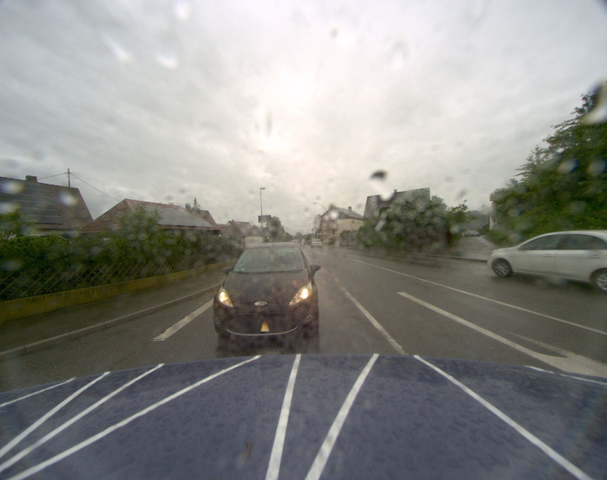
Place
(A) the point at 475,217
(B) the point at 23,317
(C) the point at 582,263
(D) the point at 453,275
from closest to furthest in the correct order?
(B) the point at 23,317
(C) the point at 582,263
(D) the point at 453,275
(A) the point at 475,217

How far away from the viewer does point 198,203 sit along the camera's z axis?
146 feet

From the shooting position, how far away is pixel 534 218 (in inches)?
635

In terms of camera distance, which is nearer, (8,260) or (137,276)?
(8,260)

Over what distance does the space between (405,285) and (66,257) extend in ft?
31.2

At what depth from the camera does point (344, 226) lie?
68468mm

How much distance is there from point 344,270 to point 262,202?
19361mm

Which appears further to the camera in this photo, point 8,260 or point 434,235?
point 434,235

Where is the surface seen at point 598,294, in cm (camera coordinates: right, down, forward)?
(741, 136, 591)

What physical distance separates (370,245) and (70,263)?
26.9 metres

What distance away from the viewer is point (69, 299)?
5478mm

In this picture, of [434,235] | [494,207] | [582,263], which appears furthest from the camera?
[494,207]

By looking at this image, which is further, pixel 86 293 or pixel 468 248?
pixel 468 248

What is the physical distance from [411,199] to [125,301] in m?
21.6

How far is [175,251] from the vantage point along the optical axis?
9234mm

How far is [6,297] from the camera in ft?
15.2

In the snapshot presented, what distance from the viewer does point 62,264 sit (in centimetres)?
565

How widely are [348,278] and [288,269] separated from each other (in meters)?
4.62

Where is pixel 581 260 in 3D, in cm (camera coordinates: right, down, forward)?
(701, 52, 593)

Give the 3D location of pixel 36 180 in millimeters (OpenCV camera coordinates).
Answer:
(-26724, -5965, 22374)

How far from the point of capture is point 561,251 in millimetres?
6384

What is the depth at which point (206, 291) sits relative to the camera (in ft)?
23.6

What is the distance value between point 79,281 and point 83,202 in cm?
2677
